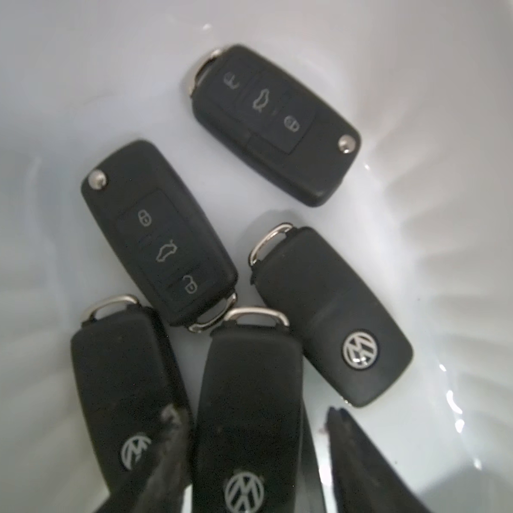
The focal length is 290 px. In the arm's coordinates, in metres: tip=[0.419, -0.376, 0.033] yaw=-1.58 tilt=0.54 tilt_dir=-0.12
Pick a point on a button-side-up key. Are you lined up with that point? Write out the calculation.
Button-side-up key: pixel (157, 231)
Going straight down, the gripper lands at: (258, 421)
Gap right in the picture ≈ -0.035 m
Gap up in the picture ≈ 0.061 m
Picture right, in the arm's axes = (cos(yaw), sin(yaw)) = (cos(-1.58), sin(-1.58)) = (-0.009, -1.000)
Picture up, in the arm's axes = (-sin(yaw), cos(yaw)) = (1.000, -0.009)
Move = gap right × picture right + gap up × picture up = -0.035 × (-0.009, -1.000) + 0.061 × (1.000, -0.009) = (0.061, 0.034) m
New position = tip + move = (0.419, -0.376) + (0.061, 0.034) = (0.480, -0.342) m
Length of the move = √(0.061² + 0.034²) = 0.070 m
Lined up (within 0.02 m)? 0.070 ≥ 0.02, so no
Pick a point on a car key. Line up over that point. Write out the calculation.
Car key: pixel (246, 390)
Going straight down, the gripper lands at: (258, 421)
Gap right in the picture ≈ -0.004 m
Gap up in the picture ≈ 0.011 m
Picture right, in the arm's axes = (cos(yaw), sin(yaw)) = (cos(-1.58), sin(-1.58)) = (-0.009, -1.000)
Picture up, in the arm's axes = (-sin(yaw), cos(yaw)) = (1.000, -0.009)
Move = gap right × picture right + gap up × picture up = -0.004 × (-0.009, -1.000) + 0.011 × (1.000, -0.009) = (0.011, 0.004) m
New position = tip + move = (0.419, -0.376) + (0.011, 0.004) = (0.430, -0.372) m
Length of the move = √(0.011² + 0.004²) = 0.012 m
Already lined up (within 0.02 m)? 0.012 < 0.02, so yes
